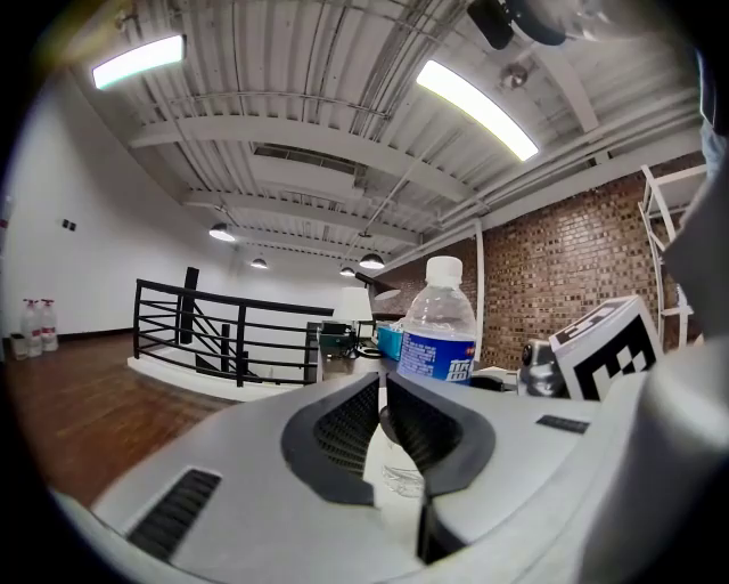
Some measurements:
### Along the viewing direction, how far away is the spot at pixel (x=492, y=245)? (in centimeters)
215 centimeters, roughly.

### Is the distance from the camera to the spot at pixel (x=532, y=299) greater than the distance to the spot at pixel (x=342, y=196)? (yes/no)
no

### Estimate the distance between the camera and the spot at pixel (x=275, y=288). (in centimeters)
Its depth is about 454 centimeters.

